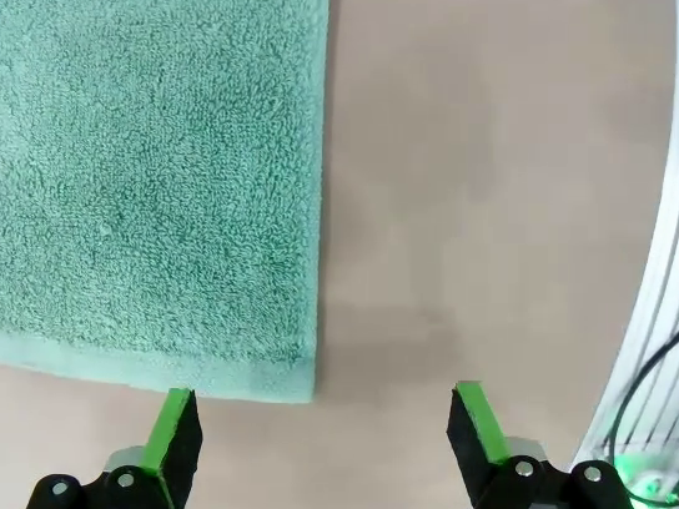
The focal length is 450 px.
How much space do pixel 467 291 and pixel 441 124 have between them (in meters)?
0.059

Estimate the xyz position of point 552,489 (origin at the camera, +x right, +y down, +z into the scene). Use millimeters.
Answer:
(54, 58, 94)

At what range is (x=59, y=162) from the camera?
0.474 ft

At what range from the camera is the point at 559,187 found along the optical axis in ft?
0.481

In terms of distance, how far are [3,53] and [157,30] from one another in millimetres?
71

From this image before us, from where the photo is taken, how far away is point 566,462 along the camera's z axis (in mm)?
182

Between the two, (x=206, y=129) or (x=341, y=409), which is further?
(x=341, y=409)

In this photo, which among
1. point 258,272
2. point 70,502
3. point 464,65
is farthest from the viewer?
point 258,272

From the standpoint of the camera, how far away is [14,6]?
0.125 meters

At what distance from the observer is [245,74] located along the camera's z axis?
0.137 m

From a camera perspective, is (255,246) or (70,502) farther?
(255,246)

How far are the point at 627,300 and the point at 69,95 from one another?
0.229 meters

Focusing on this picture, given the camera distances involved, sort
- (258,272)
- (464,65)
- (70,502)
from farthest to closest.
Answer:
(258,272), (464,65), (70,502)

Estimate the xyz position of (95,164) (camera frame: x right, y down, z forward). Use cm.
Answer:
(-8.7, -3.3, 14.5)

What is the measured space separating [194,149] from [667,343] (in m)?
0.391

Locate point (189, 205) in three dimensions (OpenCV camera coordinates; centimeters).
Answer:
(-5.1, -1.7, 14.9)

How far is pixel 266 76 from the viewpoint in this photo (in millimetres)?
137

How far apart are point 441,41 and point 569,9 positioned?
51 millimetres

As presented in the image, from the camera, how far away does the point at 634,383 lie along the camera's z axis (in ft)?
1.064

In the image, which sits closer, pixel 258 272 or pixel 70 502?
pixel 70 502

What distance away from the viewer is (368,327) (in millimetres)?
162

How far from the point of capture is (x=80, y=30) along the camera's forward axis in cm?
13.1

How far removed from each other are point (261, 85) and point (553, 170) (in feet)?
0.338
